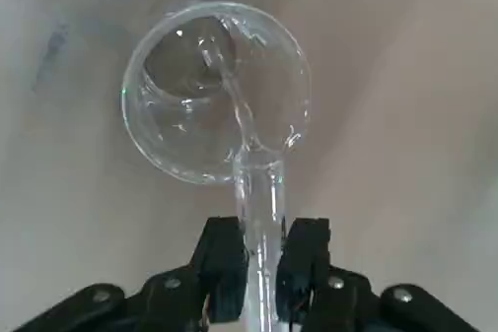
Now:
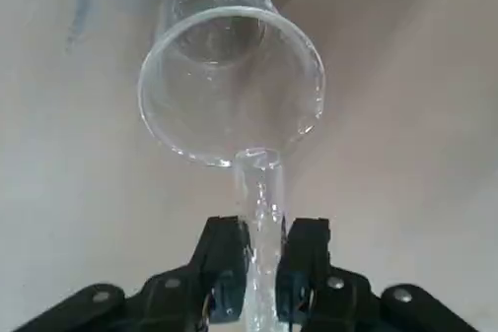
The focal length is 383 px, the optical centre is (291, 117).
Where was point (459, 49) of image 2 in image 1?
[425, 87]
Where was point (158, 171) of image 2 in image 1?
[126, 230]
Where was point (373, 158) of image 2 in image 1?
[355, 204]
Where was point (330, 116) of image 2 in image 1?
[309, 159]
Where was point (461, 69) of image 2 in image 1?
[429, 107]
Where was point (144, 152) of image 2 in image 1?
[112, 207]
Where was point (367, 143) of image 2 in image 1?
[348, 188]
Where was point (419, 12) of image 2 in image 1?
[385, 51]
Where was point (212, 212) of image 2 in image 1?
hidden
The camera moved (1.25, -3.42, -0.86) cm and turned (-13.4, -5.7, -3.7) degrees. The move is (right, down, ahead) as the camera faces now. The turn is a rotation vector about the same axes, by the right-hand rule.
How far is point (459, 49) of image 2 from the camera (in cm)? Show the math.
In image 1: (425, 87)
Lens distortion: small
Without the rotation = (425, 87) rotated by (13.4, 5.7, 3.7) degrees = (482, 1)
Parallax in y = 1 - 49 = -48 px
Pixels from centre = 1 - 117 = -116 px
Depth = (focal length · move down - pixels from centre · move ahead) / parallax = (383 · (-3.42) - (-116) · (-0.86)) / (-48) = (-1309.86 - 99.76) / (-48) = -1409.62 / (-48) = 29.4 cm
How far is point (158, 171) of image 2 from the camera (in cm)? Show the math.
In image 1: (126, 230)
Lens distortion: small
Without the rotation = (126, 230) rotated by (13.4, 5.7, 3.7) degrees = (171, 126)
Parallax in y = 126 - 171 = -45 px
Pixels from centre = 126 - 117 = 9 px
Depth = (focal length · move down - pixels from centre · move ahead) / parallax = (383 · (-3.42) - 9 · (-0.86)) / (-45) = (-1309.86 - (-7.74)) / (-45) = -1302.12 / (-45) = 28.9 cm
